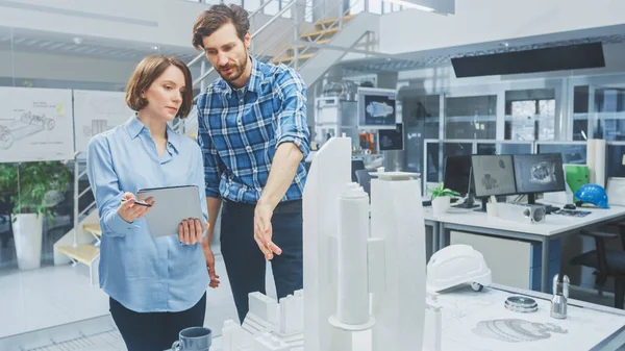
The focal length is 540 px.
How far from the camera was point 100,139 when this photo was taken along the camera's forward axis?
56.8 inches

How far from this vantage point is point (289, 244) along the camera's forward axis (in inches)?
67.4

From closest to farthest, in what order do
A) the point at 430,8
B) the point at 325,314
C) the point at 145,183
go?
the point at 325,314
the point at 145,183
the point at 430,8

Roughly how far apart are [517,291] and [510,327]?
0.40m

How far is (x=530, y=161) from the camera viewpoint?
4.36 metres

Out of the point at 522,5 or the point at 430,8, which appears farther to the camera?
the point at 522,5

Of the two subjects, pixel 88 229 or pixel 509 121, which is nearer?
pixel 88 229

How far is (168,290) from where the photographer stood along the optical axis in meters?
1.48

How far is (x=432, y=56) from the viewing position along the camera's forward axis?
768 cm

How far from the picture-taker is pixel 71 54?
4.52 meters

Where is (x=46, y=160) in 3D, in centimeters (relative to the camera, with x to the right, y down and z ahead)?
(-200, -11, 403)

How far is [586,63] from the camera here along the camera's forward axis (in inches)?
254

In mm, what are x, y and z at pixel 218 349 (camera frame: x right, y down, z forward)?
(-225, 415, 1278)

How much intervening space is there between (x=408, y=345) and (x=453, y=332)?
20.1 inches

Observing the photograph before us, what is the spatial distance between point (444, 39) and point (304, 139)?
5706 mm

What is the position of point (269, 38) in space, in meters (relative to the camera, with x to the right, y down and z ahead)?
(-0.63, -1.99, 7.77)

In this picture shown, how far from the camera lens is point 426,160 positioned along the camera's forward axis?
30.0 ft

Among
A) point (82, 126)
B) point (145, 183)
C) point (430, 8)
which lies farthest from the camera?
point (82, 126)

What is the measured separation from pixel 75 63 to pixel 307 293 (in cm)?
402

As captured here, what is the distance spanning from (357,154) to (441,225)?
453 centimetres

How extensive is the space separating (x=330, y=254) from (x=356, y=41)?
22.0ft

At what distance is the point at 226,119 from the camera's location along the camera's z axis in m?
1.68

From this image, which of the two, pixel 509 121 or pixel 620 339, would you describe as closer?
pixel 620 339
